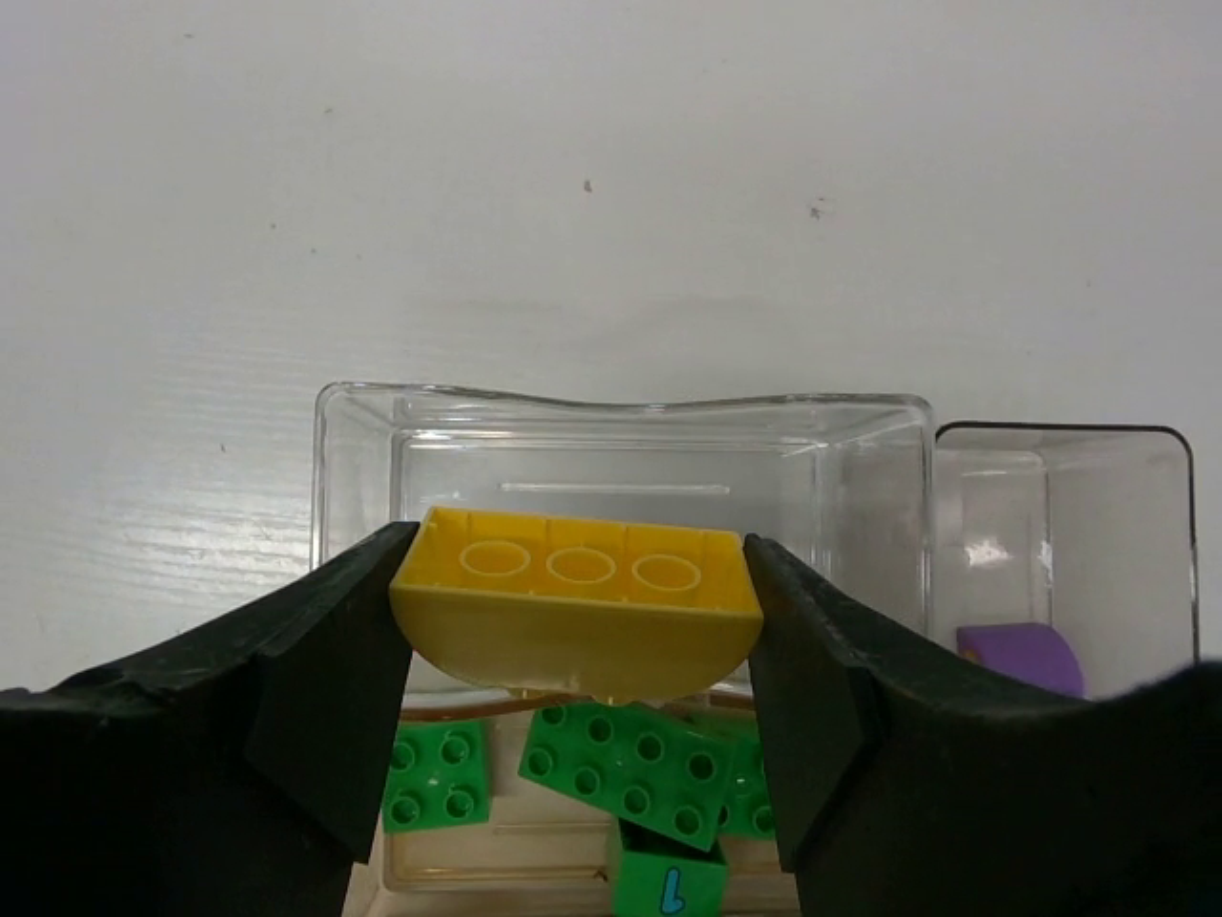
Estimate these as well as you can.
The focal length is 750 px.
Reading the photo as a north-up map, which of the green brick at column 440, row 788 or the yellow lego brick at column 617, row 612 would you reach first when walking in from its southern edge? The green brick.
In pixel coordinates where y counts downward from the top row, which of the yellow lego brick at column 617, row 612 or the green brick at column 440, row 788 has the larger y value? The green brick.
